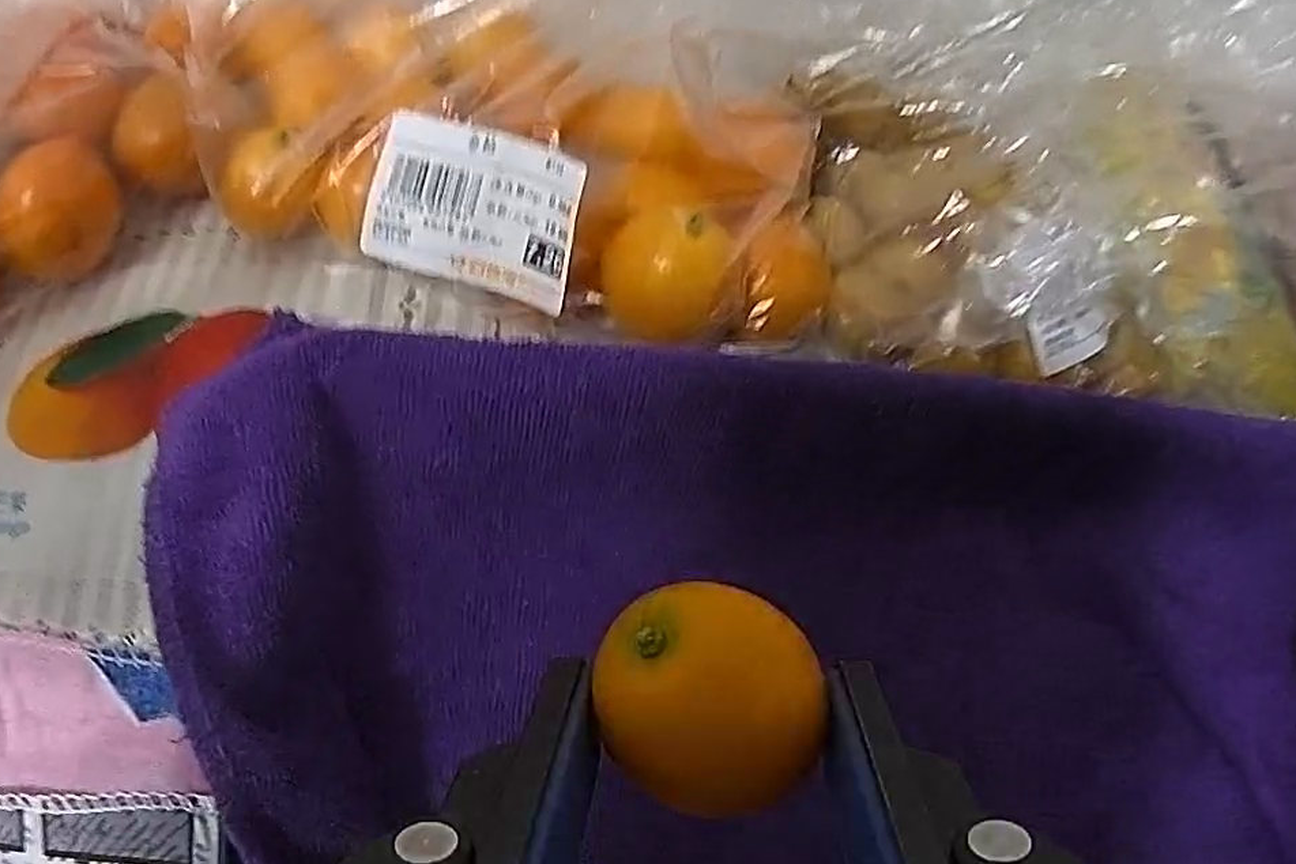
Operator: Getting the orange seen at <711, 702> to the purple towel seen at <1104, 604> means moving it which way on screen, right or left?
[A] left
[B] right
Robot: [B]
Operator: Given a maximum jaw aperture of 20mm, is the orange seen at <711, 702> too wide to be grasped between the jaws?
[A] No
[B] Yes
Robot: [B]
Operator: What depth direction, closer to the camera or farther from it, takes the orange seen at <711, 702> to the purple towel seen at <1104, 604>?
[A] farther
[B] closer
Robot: [A]
